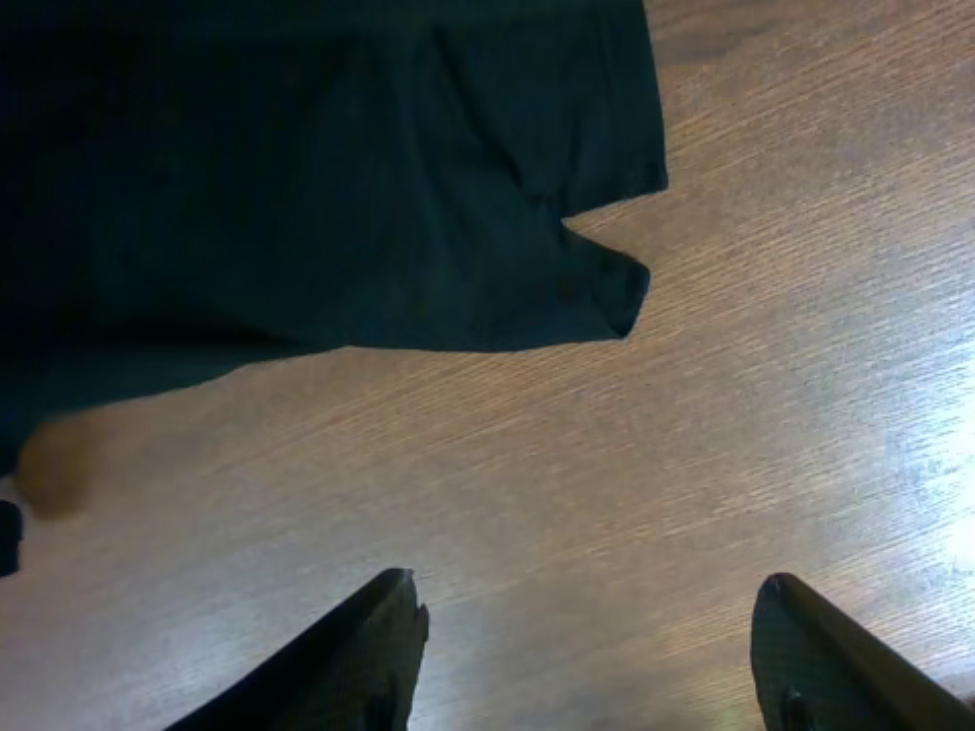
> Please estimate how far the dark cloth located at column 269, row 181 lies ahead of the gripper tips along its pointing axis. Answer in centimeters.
21.9 centimeters.
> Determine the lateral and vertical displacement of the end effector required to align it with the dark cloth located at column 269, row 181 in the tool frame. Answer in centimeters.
Left 13.9 centimeters, up 2.5 centimeters.
